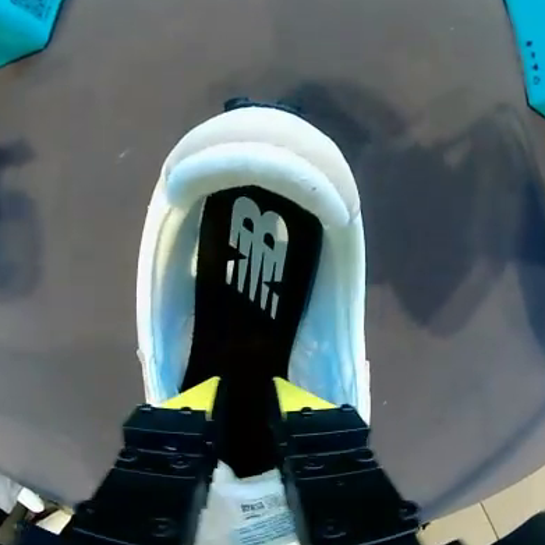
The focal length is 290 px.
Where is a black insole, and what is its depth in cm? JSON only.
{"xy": [258, 241], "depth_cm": 13.4}
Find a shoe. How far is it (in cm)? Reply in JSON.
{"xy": [251, 278], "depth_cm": 14.1}
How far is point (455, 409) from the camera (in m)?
0.223
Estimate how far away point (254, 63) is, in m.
0.148
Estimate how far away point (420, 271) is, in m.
0.183
